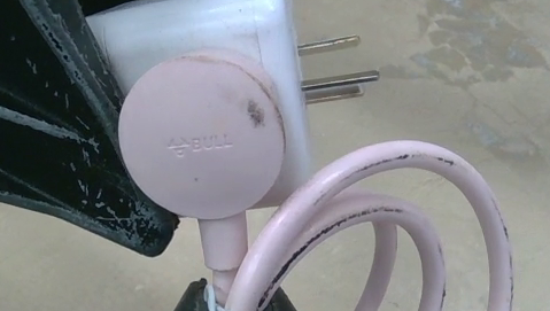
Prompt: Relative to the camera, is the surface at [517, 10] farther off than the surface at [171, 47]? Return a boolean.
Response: true

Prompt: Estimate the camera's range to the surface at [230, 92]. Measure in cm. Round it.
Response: 10 cm

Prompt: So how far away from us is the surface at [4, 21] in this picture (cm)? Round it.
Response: 10 cm

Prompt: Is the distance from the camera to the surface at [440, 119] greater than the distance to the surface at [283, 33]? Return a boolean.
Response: true

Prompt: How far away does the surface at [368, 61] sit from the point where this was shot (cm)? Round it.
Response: 38 cm

